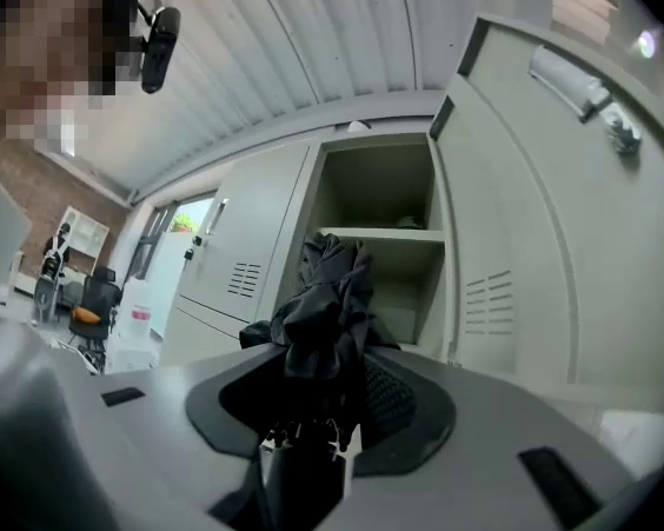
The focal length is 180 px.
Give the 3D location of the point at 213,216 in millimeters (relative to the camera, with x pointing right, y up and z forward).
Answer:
(-316, 129, 406)

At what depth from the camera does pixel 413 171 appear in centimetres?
39.1

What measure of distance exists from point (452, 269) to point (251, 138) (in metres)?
1.779

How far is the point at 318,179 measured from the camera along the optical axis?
0.366m

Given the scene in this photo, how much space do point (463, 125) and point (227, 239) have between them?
0.491 meters

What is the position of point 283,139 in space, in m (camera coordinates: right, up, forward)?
(-0.400, 1.047, 1.240)

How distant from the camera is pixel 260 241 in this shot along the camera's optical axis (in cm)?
32.1

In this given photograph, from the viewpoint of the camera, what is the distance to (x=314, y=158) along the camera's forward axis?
1.182 ft

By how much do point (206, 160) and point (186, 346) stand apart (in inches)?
82.29

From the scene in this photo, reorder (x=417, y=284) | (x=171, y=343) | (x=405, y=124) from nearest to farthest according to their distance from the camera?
(x=171, y=343), (x=417, y=284), (x=405, y=124)

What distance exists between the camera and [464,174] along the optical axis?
0.690ft

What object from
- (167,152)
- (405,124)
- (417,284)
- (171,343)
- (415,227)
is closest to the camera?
(171,343)

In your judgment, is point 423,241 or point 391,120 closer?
point 423,241

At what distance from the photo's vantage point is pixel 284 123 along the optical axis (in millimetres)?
1171

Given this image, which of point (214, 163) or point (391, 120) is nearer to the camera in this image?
point (391, 120)

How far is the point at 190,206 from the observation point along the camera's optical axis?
214.9cm

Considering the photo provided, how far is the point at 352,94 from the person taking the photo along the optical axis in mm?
988

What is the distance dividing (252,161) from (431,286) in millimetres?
582

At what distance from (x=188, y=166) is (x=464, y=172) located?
8.476ft

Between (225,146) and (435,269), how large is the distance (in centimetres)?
203.3

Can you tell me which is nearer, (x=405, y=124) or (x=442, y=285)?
(x=442, y=285)

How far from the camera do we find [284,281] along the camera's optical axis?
288 mm

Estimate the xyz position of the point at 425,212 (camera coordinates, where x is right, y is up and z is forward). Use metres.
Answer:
(0.271, 0.149, 0.467)
